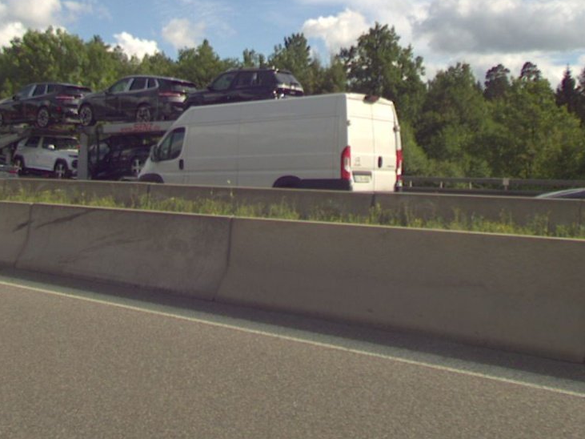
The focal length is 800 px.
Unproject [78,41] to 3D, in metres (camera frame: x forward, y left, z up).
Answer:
(63.63, 17.68, 14.17)

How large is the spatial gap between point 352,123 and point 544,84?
100 ft

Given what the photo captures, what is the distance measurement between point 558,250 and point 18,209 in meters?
6.94

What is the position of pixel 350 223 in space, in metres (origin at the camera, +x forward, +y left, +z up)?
(7.21, -0.51, -0.03)

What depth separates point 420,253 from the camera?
259 inches

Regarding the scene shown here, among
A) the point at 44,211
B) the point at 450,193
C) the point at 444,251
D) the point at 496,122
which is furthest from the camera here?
the point at 496,122

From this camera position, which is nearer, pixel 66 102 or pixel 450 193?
pixel 450 193

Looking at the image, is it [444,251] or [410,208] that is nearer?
[444,251]

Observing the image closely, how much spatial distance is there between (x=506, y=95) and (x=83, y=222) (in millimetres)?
36602

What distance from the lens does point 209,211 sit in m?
9.04

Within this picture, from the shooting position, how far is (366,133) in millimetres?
15132

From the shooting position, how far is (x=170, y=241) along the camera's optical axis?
8422 mm

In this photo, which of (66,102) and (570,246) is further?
(66,102)

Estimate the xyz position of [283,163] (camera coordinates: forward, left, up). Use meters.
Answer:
(15.62, 0.20, 1.07)

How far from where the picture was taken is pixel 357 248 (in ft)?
22.8

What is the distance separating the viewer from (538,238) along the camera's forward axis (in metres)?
6.03

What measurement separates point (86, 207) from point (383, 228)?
13.4ft

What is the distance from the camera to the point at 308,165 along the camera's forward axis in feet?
50.1

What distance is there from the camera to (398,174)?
1609cm

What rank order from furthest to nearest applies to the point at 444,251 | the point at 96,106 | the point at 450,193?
the point at 96,106, the point at 450,193, the point at 444,251

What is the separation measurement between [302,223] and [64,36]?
6272 cm

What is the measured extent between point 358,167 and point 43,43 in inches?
2134

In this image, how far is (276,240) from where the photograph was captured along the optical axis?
756cm
